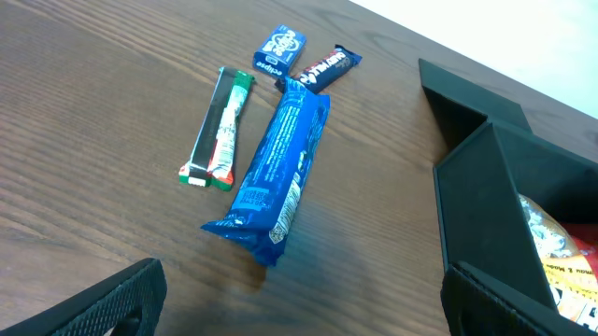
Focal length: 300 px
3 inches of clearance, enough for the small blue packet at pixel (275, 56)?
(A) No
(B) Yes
B
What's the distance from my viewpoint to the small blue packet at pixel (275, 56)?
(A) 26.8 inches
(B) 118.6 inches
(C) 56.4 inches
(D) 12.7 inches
D
